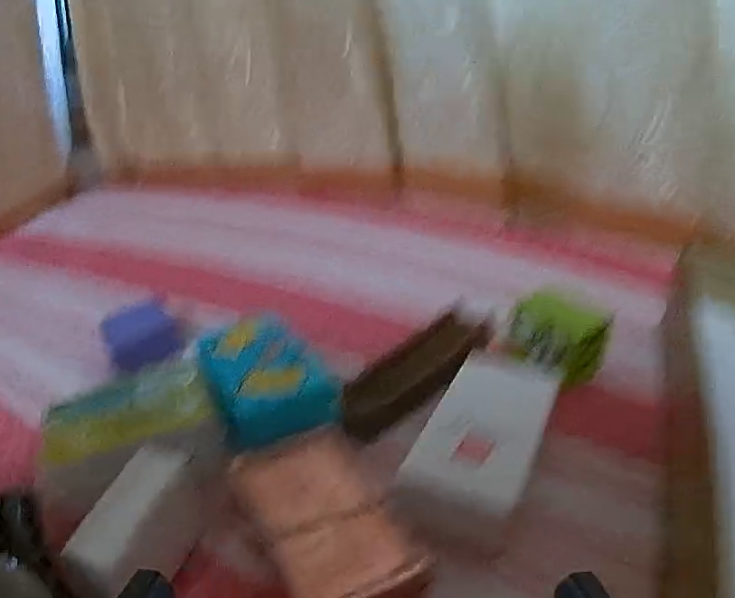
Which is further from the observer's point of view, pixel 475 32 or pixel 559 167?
pixel 559 167

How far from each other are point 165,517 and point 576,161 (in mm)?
363

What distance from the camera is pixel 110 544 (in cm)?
13.8

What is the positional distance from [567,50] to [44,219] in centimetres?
53.6

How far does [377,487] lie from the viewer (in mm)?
200

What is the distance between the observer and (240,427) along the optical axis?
195 millimetres

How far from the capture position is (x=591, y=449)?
0.705ft

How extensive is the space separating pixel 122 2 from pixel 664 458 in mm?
600

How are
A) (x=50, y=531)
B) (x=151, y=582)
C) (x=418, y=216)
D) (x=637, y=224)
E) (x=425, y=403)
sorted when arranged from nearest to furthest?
(x=151, y=582) < (x=50, y=531) < (x=425, y=403) < (x=637, y=224) < (x=418, y=216)

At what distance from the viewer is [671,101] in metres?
0.319

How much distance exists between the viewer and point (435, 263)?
36.8 centimetres

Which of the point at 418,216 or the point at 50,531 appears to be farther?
the point at 418,216

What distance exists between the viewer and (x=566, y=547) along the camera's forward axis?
0.562 ft

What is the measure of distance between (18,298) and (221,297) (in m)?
0.181

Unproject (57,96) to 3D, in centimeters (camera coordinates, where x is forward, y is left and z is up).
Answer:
(56.8, 36.4, 26.6)

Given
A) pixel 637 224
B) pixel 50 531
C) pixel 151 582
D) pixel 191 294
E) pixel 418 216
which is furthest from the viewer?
pixel 418 216

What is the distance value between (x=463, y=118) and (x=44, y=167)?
1.544 ft

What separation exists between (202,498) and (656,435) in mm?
197

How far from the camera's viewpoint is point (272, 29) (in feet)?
1.439

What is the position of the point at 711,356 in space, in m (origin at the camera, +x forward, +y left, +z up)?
(0.257, -0.185, -0.022)

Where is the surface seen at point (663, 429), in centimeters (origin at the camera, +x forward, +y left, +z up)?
(22.3, -13.6, -5.3)

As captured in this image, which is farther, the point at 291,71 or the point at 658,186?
the point at 291,71

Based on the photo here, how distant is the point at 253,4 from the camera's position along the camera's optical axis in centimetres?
43.5
